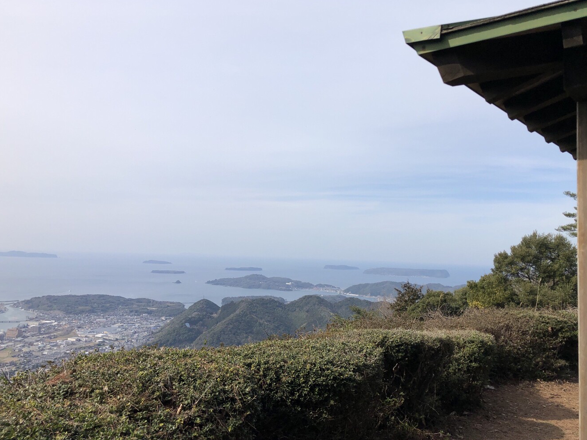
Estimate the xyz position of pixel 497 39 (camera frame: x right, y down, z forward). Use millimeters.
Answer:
(1266, -1121, 2564)

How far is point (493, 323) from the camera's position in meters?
8.77

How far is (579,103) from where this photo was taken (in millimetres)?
2454

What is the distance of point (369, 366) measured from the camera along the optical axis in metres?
3.98

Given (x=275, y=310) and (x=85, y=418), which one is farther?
(x=275, y=310)

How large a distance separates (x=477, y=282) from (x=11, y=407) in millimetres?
20305

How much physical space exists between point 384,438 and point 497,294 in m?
15.6

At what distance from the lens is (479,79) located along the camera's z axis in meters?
2.64

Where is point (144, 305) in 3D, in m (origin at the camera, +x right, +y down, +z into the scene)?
(-11.22, 6.42, 31.11)

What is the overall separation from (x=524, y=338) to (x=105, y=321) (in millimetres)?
15275

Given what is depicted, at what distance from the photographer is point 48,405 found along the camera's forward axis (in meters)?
2.25

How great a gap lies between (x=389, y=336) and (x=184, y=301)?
170 feet

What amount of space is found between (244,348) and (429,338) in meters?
2.80

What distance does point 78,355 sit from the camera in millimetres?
3298

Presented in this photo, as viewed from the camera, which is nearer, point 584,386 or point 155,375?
point 584,386

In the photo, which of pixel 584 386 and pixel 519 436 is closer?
pixel 584 386

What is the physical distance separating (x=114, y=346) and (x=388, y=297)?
19838mm

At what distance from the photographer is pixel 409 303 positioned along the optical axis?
19158 mm

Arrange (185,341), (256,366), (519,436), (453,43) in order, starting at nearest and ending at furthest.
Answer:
(453,43), (256,366), (519,436), (185,341)

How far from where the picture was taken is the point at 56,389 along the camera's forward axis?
8.45 feet

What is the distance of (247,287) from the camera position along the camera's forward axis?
7601 centimetres

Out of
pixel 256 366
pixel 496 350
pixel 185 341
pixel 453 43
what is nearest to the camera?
pixel 453 43

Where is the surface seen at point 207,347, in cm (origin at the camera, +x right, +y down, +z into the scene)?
(-85, 126, 408)
